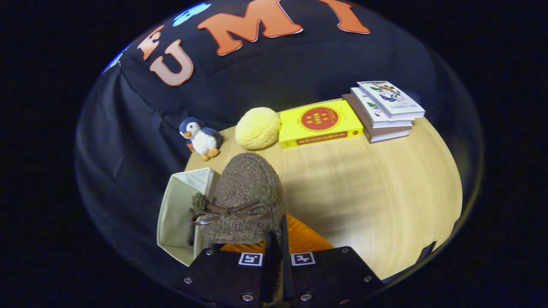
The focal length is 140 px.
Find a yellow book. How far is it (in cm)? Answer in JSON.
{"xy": [319, 122], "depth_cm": 43.0}
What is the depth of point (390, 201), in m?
0.24
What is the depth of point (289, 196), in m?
0.36
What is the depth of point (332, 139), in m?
0.41
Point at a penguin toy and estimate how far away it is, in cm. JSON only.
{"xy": [201, 137], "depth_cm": 53.2}
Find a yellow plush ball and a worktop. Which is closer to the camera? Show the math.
Yellow plush ball: pixel (257, 127), depth ≈ 42.5 cm
Worktop: pixel (376, 184), depth ≈ 28.3 cm
Comparison: 28.3 < 42.5
Answer: worktop
